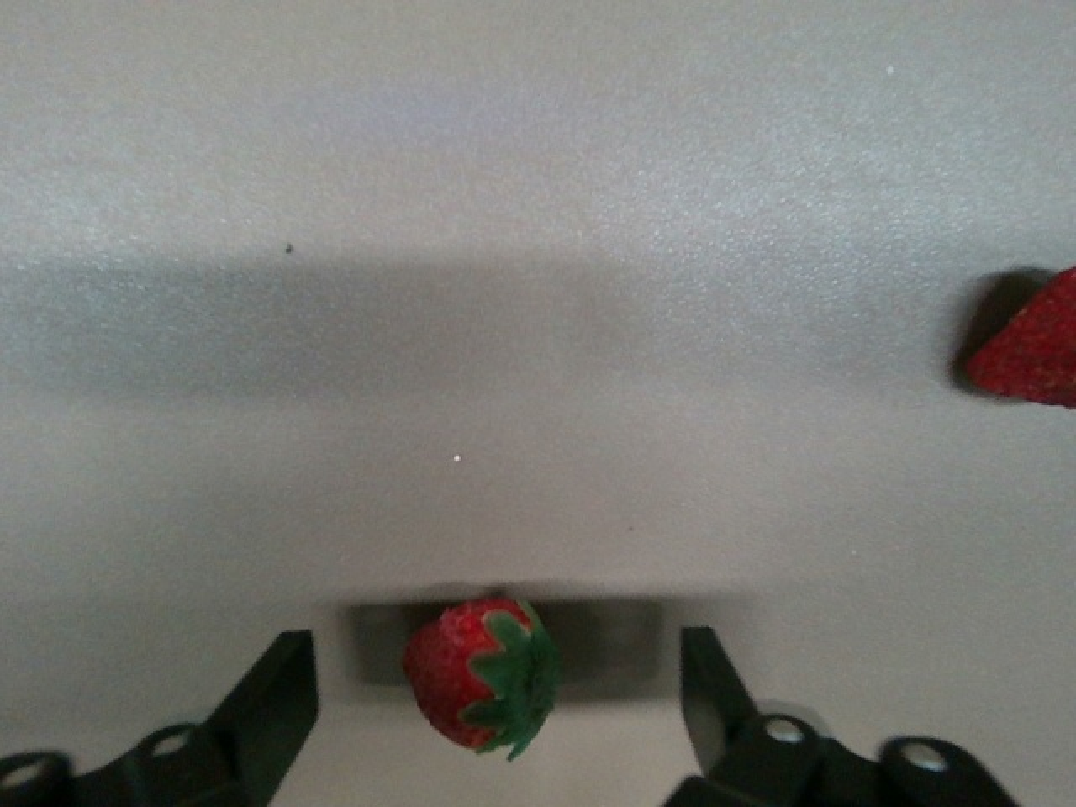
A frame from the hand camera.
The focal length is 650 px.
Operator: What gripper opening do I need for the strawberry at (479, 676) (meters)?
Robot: 0.032 m wide.
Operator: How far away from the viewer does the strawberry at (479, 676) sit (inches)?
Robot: I'd say 5.4 in.
